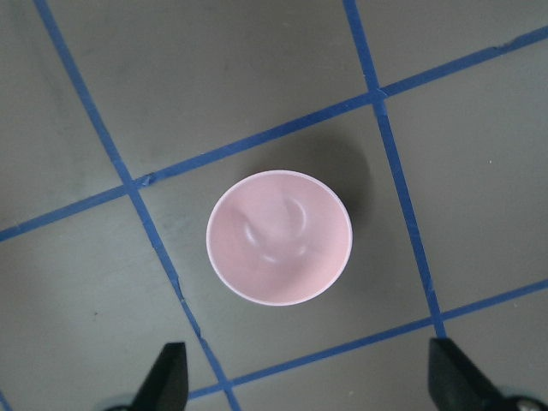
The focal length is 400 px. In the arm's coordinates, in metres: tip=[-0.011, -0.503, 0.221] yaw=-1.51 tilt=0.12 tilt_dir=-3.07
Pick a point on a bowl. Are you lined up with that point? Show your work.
Bowl: pixel (278, 237)
Going straight down, the gripper lands at: (289, 216)
Gap right in the picture ≈ -0.010 m
Gap up in the picture ≈ -0.021 m
Picture right, in the arm's axes = (cos(yaw), sin(yaw)) = (cos(-1.51), sin(-1.51)) = (0.061, -0.998)
Picture up, in the arm's axes = (-sin(yaw), cos(yaw)) = (0.998, 0.061)
Move = gap right * picture right + gap up * picture up = -0.010 * (0.061, -0.998) + (-0.021) * (0.998, 0.061) = (-0.022, 0.009) m
Goal = tip + move = (-0.011, -0.503) + (-0.022, 0.009) = (-0.033, -0.494) m
Distance to move = sqrt((-0.022)^2 + 0.009^2) = 0.024 m
Lined up (within 0.02 m)? 0.024 >= 0.02, so no
